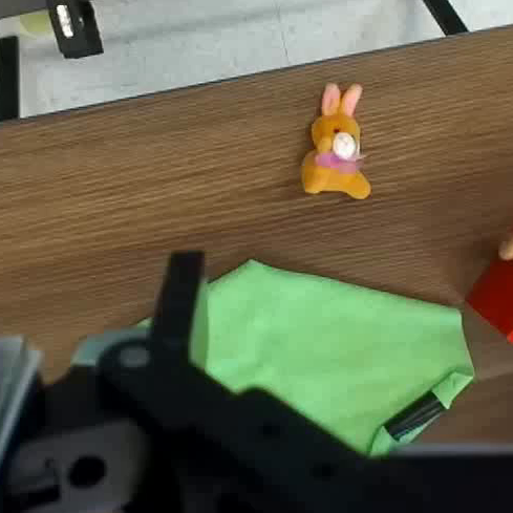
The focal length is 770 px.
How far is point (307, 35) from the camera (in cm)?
126.0
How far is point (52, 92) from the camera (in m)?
1.220
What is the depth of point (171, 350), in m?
0.117
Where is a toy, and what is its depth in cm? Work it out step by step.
Position in the image: (333, 163)
Endpoints: (327, 85), (337, 191)
Apparent size = sqrt((337 - 327)^2 + (191 - 85)^2) = 106 px
Real size ≈ 7.6 cm
Depth = focal length * real size / apparent size = 770 * 7.6 / 106 = 55.2 cm
